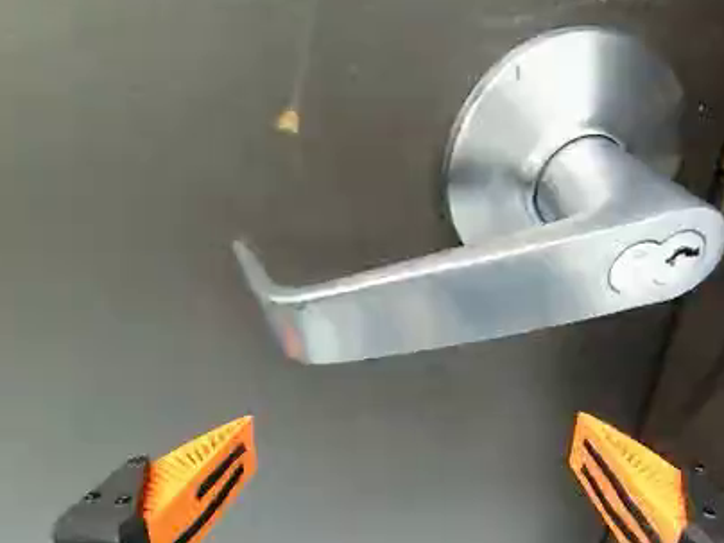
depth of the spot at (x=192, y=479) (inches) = 5.4
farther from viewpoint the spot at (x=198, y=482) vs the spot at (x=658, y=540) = spot at (x=198, y=482)
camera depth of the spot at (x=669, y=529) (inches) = 4.0
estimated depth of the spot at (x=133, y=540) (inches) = 4.3
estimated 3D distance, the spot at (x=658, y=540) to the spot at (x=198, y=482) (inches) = 5.6
